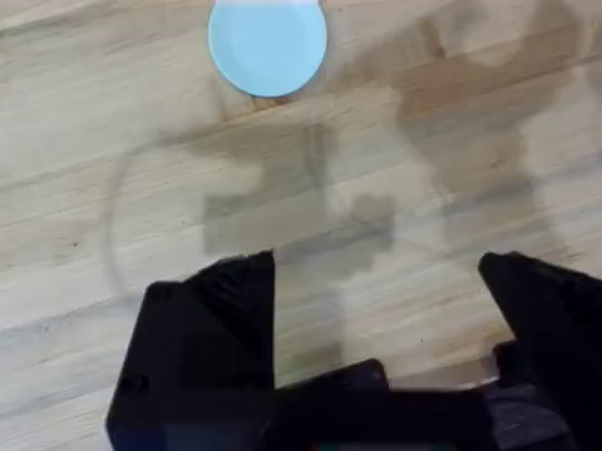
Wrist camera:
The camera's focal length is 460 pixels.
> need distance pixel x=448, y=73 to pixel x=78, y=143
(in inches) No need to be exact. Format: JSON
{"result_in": 15}
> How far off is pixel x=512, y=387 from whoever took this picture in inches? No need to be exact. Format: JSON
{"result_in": 20}
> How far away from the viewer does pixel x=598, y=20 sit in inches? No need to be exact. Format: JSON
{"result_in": 19}
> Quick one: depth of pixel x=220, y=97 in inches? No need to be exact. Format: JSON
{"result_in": 18}
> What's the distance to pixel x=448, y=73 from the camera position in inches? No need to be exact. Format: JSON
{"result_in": 19}
